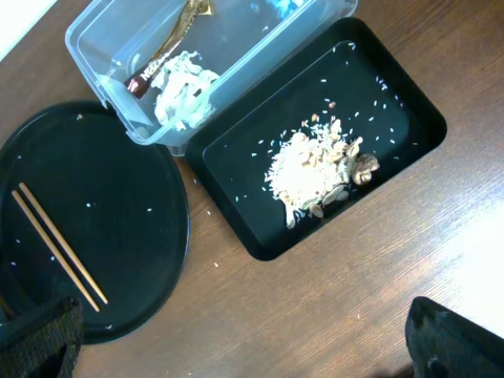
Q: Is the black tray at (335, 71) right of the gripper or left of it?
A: Right.
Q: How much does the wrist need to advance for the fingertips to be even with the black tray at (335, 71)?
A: 38.7 cm.
